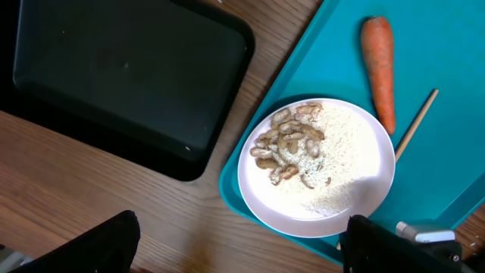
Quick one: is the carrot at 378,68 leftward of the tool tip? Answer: no
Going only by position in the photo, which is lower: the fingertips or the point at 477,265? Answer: the point at 477,265
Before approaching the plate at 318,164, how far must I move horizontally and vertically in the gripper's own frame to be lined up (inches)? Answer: right 3.6 in; down 3.4 in
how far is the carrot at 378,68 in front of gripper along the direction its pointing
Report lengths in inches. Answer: 7.3 in
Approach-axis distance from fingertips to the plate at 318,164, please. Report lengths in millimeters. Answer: 180 mm
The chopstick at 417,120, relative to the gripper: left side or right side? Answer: right
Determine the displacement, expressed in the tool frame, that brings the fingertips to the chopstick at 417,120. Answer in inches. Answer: right 8.1 in; down 1.5 in; forward 7.7 in
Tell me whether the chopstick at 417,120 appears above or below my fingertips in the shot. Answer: above
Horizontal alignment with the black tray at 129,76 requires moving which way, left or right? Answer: left
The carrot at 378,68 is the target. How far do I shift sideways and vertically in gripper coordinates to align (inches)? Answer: right 5.5 in; up 1.0 in
